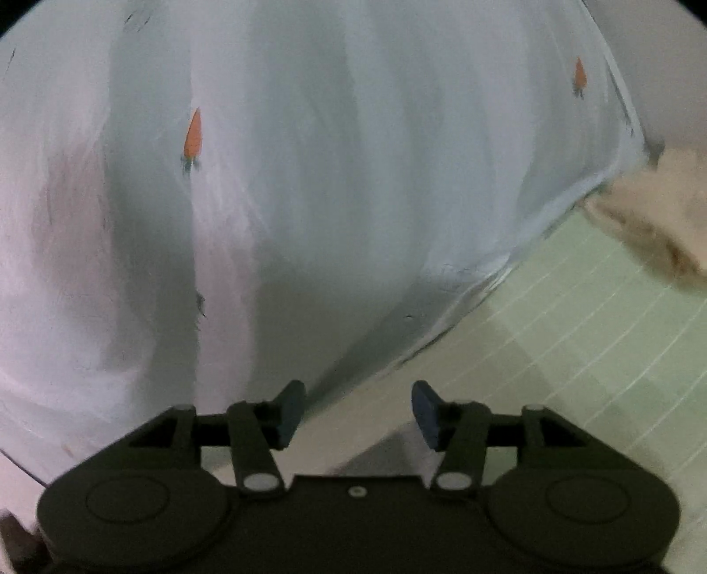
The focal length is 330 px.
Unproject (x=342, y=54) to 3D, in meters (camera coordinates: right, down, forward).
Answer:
(-0.019, -0.257, 0.262)

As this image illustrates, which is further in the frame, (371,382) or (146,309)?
(371,382)

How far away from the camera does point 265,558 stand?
0.04m

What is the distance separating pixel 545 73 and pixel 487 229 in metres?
0.22

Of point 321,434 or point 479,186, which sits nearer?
point 479,186

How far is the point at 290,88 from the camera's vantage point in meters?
0.27

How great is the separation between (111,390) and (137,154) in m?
0.37

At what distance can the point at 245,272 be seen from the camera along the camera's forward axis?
1.128ft

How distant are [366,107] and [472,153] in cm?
13.2

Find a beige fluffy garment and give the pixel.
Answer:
(654, 221)

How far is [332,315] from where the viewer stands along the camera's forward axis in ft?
1.33

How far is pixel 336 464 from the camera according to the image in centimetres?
37.4

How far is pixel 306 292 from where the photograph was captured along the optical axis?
1.229ft

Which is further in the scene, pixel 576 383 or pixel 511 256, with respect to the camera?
pixel 511 256

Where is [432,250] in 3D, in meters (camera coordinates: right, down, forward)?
(0.089, -0.070, 0.399)

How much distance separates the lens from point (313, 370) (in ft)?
1.45

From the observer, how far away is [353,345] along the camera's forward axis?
44.4 centimetres

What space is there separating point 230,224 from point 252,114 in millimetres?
118
